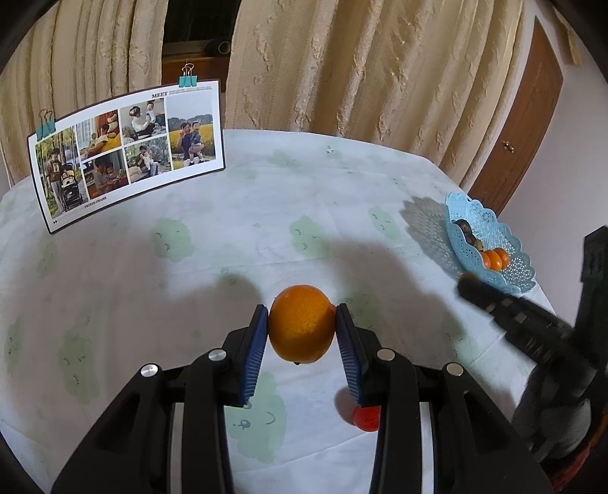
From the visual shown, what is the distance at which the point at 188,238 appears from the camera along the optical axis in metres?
0.230

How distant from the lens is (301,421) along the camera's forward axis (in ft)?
0.448

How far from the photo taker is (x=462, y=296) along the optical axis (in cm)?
15.8

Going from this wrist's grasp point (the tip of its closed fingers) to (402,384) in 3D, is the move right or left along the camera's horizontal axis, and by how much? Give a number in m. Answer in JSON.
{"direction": "right", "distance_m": 0.031}

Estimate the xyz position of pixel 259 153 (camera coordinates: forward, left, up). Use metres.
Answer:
(0.389, 0.075, 0.174)

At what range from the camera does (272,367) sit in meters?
0.162

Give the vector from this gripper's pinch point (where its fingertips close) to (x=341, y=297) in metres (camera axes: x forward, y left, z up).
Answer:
(0.090, -0.038, -0.011)

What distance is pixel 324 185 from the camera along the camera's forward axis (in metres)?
0.353

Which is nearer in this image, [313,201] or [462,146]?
[313,201]

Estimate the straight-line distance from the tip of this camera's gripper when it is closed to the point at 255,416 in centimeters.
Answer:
8.9

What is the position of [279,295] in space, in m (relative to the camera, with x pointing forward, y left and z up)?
(0.123, 0.011, -0.024)

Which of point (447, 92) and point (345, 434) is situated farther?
point (447, 92)

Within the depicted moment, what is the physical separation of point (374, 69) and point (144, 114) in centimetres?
68.4

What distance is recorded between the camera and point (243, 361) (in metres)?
0.073

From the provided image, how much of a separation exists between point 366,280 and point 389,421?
202 mm

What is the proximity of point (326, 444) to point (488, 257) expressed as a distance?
1.116 feet

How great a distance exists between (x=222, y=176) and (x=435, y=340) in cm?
34.8

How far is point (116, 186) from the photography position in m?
0.232

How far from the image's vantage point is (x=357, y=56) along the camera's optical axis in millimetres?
447

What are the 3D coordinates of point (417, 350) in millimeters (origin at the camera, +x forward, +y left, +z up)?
(193, -113, -97)

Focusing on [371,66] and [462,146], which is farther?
[462,146]

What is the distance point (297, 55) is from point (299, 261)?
1.774ft

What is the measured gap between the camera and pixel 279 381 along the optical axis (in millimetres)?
155

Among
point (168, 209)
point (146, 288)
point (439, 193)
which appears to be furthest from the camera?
point (439, 193)

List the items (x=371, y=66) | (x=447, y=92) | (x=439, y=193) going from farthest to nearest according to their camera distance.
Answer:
(x=447, y=92) → (x=371, y=66) → (x=439, y=193)

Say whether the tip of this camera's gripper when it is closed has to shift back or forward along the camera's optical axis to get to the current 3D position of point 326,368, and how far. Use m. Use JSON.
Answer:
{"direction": "forward", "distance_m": 0.039}

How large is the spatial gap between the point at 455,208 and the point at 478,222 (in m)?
0.070
